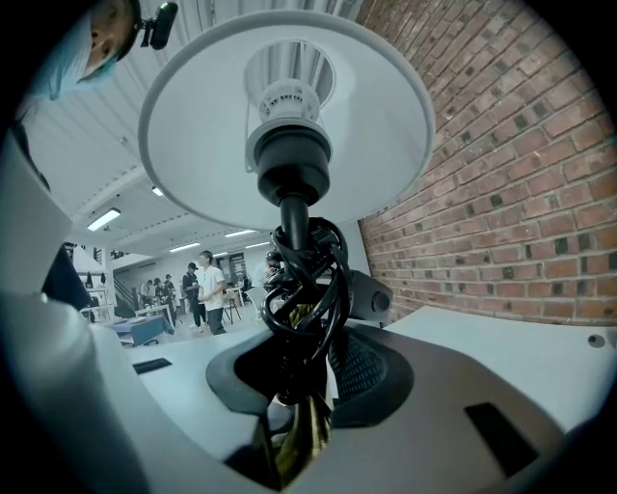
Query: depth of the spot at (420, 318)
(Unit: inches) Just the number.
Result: 20.4
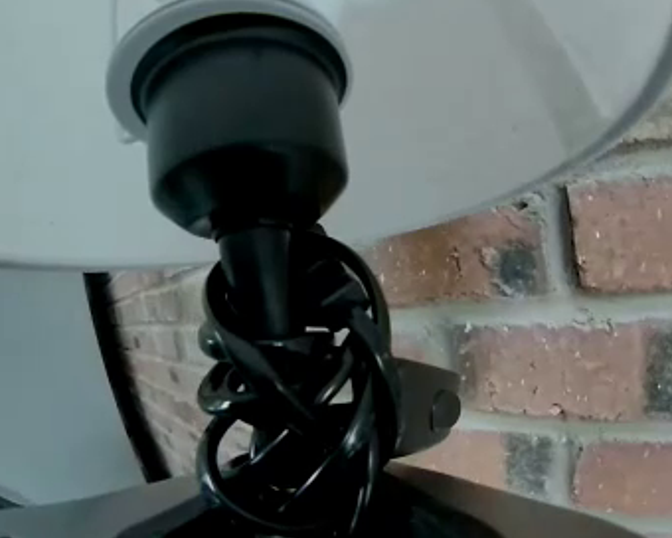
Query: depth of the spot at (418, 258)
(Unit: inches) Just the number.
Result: 6.2
